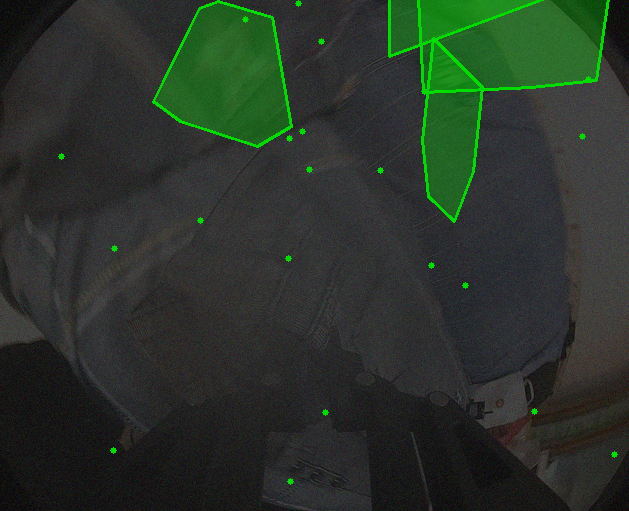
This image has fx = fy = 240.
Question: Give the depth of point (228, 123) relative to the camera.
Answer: 180 mm

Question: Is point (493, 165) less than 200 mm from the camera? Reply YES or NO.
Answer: NO

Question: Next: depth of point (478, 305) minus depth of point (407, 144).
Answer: 110 mm

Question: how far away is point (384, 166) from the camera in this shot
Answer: 433 mm

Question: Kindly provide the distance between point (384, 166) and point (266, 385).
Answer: 459 mm

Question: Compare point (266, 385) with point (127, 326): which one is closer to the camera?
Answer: Point (266, 385)

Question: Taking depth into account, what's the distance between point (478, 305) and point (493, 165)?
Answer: 340 mm

